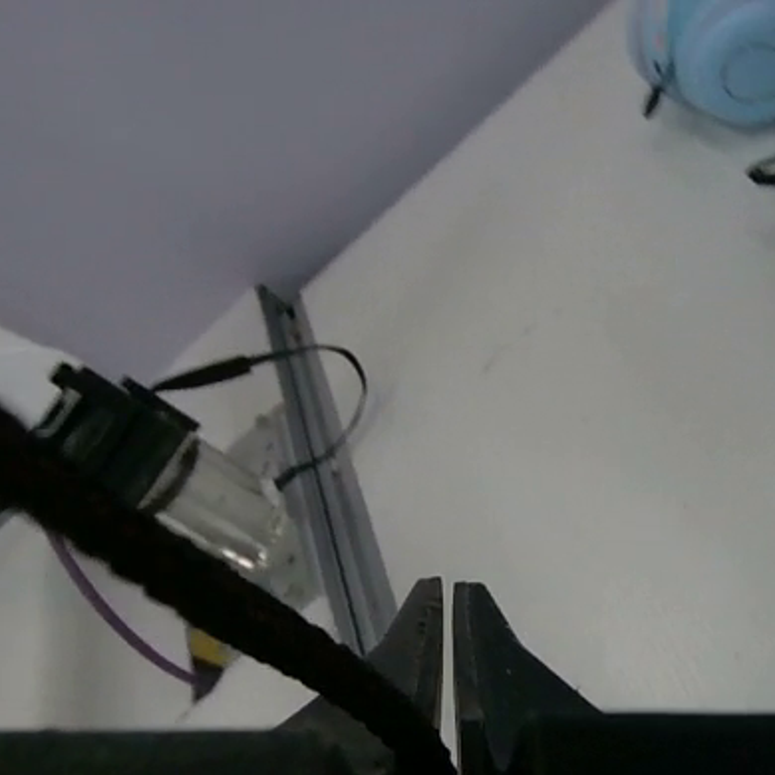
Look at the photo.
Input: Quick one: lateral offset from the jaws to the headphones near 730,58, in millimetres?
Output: Just about 152 millimetres right.
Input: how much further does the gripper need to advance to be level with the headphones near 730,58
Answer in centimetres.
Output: Roughly 36.2 centimetres.
